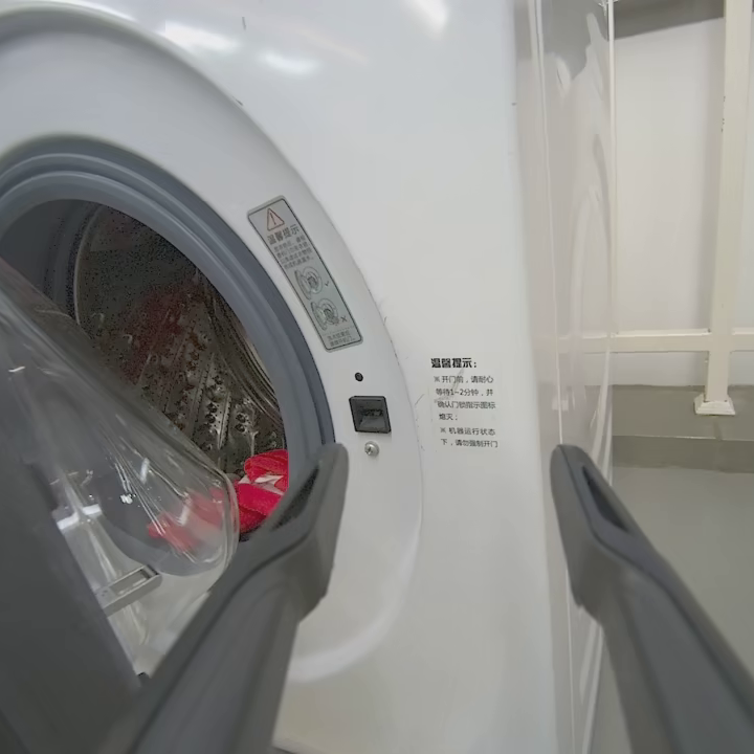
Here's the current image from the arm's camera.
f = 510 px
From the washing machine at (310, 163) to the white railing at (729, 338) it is 1.028 meters.
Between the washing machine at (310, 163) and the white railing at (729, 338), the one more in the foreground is the washing machine.
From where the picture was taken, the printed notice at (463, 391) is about 0.238 meters away.
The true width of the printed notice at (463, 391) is 0.032 meters.
